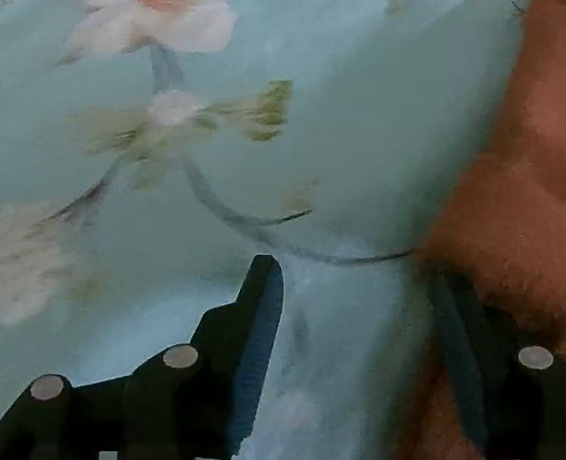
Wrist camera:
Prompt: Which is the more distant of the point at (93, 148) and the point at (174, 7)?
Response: the point at (174, 7)

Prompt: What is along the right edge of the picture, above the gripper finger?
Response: A rust-brown cloth.

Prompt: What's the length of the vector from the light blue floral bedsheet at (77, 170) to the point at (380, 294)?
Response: 11.3 centimeters

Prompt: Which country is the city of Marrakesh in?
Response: Marrakesh is in Morocco.

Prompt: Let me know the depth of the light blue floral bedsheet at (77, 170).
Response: 15.8 centimeters

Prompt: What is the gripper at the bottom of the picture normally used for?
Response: It is used to grasp and pick up objects.

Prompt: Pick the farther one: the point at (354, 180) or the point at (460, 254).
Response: the point at (354, 180)

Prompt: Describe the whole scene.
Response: A black gripper reaches in from the bottom of the view over a light blue fabric with a pattern of flowers and curving stems. A rust-brown piece of cloth lies on the right side, partly behind one of the gripper's fingers. The picture is somewhat blurry.

